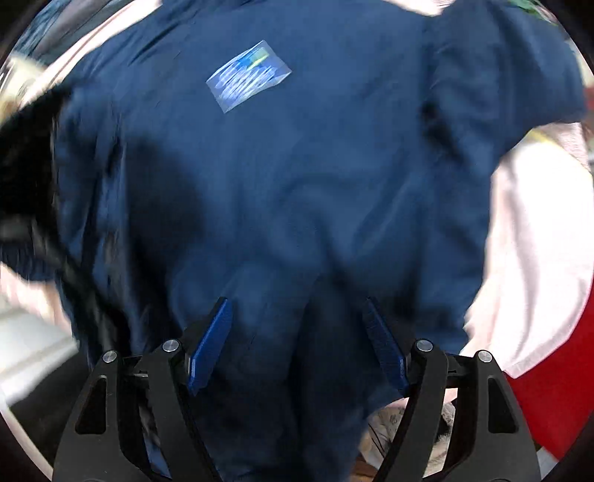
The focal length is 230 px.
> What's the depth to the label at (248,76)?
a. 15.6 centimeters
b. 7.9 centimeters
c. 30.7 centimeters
a
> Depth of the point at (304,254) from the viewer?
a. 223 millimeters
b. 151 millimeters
b
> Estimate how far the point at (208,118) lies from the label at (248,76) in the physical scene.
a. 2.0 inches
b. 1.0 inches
a
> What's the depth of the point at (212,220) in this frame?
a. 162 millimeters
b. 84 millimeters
a
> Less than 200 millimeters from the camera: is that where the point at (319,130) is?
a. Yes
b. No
a
